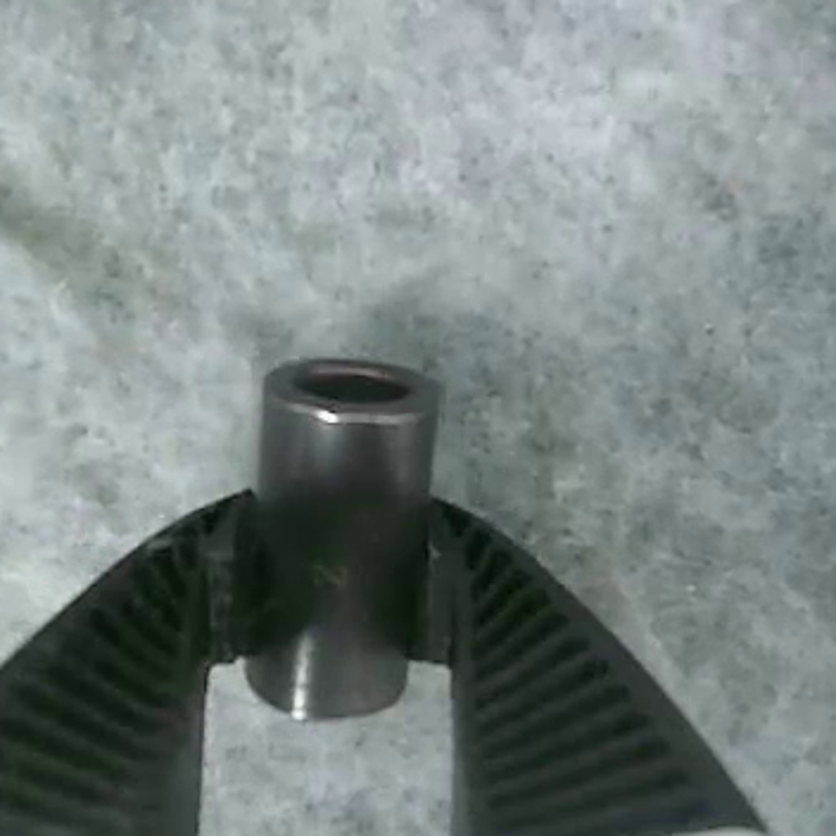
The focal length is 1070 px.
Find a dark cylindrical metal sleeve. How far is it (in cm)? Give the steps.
Position in the image: (350, 426)
Edges: (324, 718), (354, 363)
Span in the image = √((354 − 324)² + (718 − 363)²) = 356 px
Actual span ≈ 3.8 cm
Distance from the camera = focal length × actual span ÷ span in the image = 1070 × 3.8 ÷ 356 = 11.4 cm
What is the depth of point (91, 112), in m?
0.118
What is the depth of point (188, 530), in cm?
11.6
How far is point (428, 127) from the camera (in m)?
0.120
